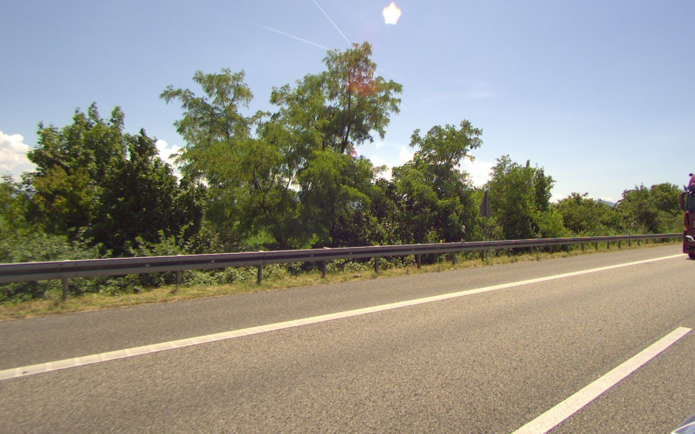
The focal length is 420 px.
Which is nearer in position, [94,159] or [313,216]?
[94,159]

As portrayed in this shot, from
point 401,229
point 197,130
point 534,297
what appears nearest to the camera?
point 534,297

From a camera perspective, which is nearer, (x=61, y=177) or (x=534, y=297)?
(x=534, y=297)

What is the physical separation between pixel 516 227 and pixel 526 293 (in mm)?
14646

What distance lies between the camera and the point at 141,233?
11.4m

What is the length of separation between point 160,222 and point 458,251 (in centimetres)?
1153

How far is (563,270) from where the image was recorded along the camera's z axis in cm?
1321

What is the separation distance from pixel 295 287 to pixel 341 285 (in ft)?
3.57

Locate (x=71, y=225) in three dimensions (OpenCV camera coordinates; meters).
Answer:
(-9.05, 0.28, 13.85)

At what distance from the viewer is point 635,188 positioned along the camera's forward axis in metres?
45.2

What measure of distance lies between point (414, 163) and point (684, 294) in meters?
13.4

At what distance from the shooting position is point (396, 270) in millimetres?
13155

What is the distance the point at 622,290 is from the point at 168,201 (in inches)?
462

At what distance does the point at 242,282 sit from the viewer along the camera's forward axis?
988 cm

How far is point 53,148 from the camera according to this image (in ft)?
42.3

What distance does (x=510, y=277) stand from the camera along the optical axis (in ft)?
37.7

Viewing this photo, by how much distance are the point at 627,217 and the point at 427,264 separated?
120 ft

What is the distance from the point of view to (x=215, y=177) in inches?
699

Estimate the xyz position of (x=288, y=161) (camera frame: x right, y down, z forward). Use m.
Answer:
(-2.55, -2.33, 18.46)

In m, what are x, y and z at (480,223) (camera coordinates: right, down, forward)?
(6.19, 0.30, 19.78)

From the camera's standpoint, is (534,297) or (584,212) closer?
(534,297)

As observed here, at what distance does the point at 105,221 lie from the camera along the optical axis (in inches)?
436

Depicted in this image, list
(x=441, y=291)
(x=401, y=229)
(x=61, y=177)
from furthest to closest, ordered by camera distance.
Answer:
(x=401, y=229), (x=61, y=177), (x=441, y=291)
